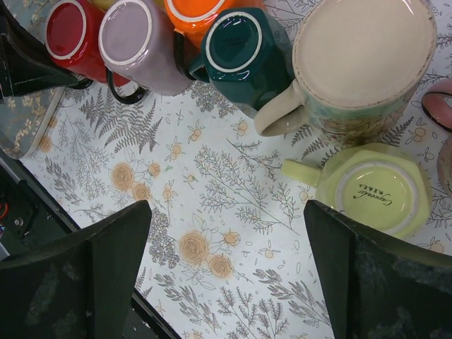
A vertical partition drawn in the image halfway between the orange mug at [192, 17] and the yellow-green mug at [372, 183] splits the picture in two. Which part holds the orange mug at [192, 17]: left or right?
a. right
b. left
-> b
To guide a person at the camera from the yellow-green mug at [372, 183] to the orange mug at [192, 17], do I say go right or left?
a. left
b. right
-> a
If the lavender mug at [135, 33] were pulled directly toward the cream mug at [363, 52], would it move to the right or left in the image?
a. left
b. right
-> b
Would you be wrong to say the cream mug at [363, 52] is in neither the centre nor the left of the picture?
a. yes
b. no
-> b
